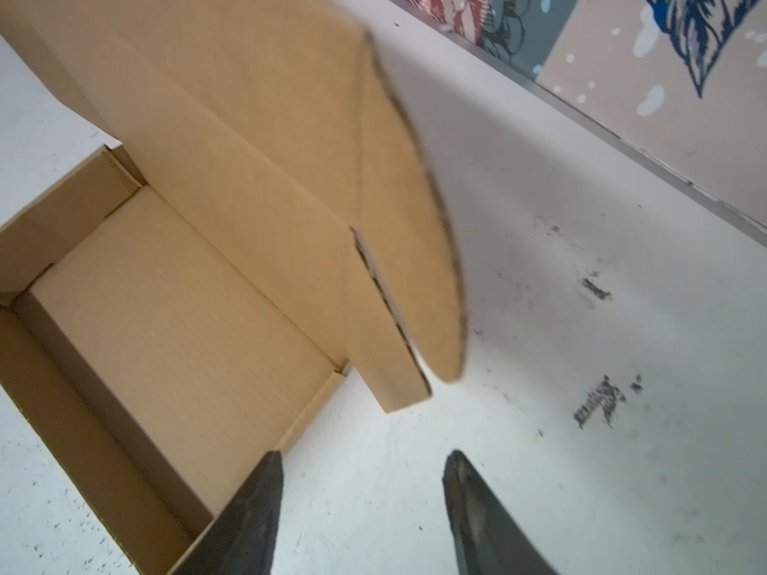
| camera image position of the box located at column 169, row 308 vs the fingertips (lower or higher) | higher |
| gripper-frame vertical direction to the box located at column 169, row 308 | down |
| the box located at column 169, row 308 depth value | 29.3 centimeters |
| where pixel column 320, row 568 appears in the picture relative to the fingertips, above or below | below |
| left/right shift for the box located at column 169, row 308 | left by 17.8 centimeters |
